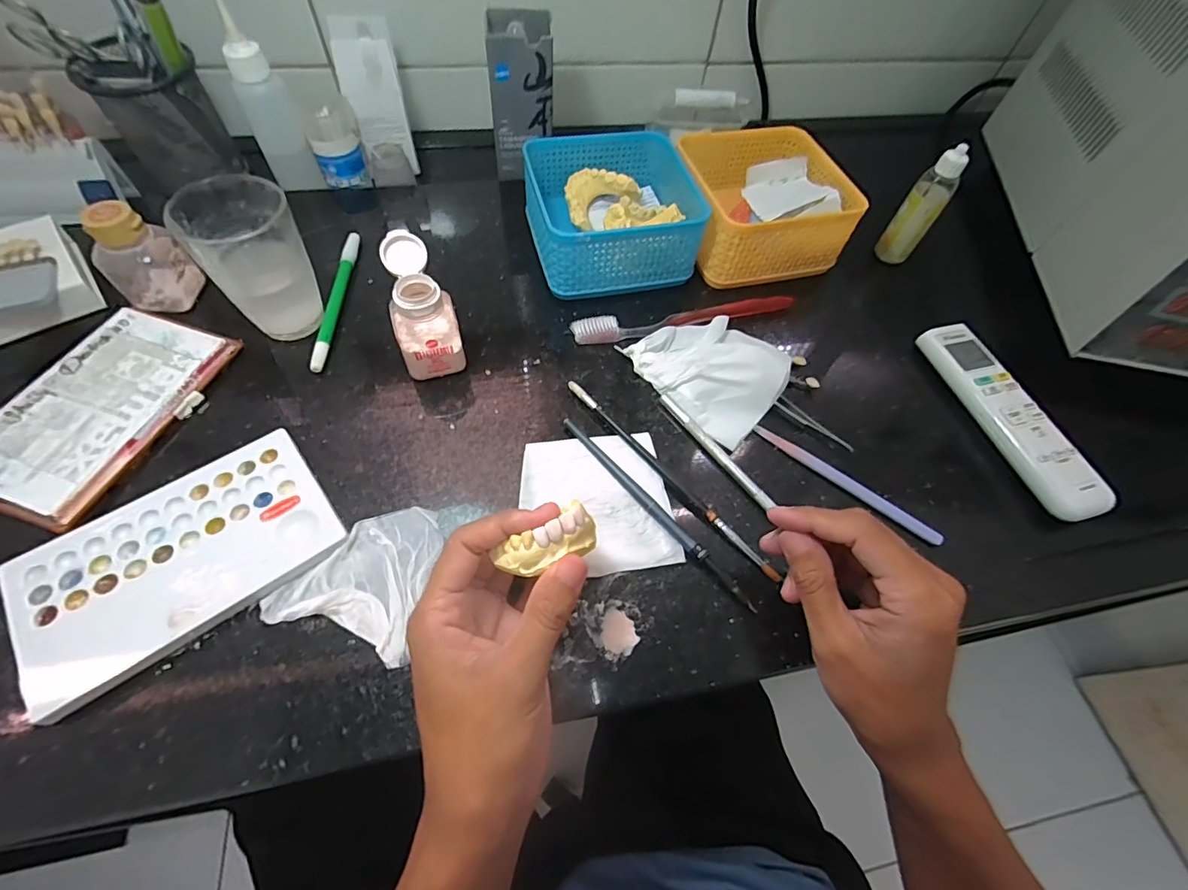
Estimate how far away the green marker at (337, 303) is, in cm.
39.5
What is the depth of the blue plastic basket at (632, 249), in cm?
43.4
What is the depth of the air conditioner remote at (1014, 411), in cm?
39.7
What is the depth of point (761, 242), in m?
0.416
